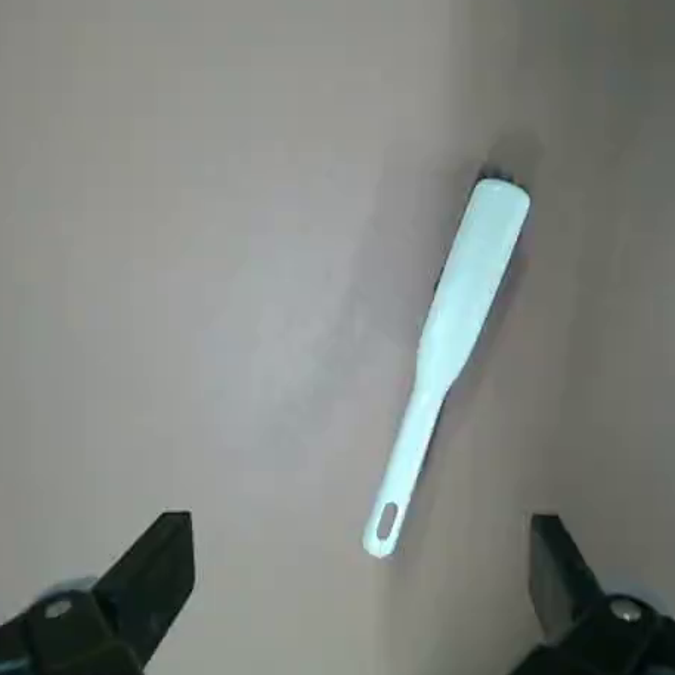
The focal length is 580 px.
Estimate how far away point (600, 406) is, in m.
0.461
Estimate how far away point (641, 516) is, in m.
0.484
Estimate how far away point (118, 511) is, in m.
0.515
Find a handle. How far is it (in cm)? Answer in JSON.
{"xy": [420, 417], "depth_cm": 41.6}
